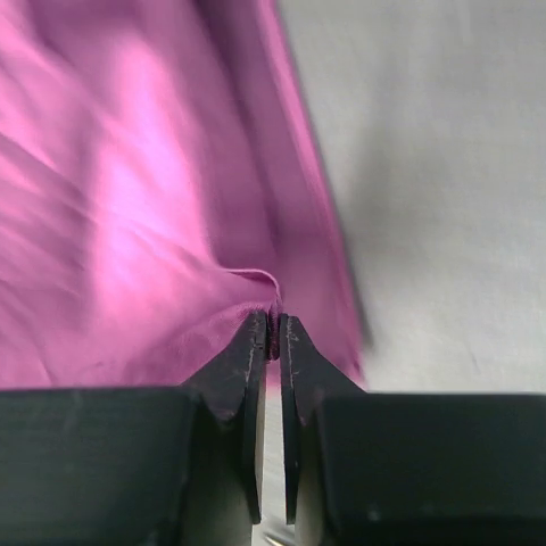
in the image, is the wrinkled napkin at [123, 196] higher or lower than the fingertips The wrinkled napkin at [123, 196] is higher in the image.
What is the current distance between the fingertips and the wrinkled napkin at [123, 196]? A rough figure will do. That's about 9 centimeters.
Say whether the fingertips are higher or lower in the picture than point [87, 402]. The fingertips are higher in the picture.
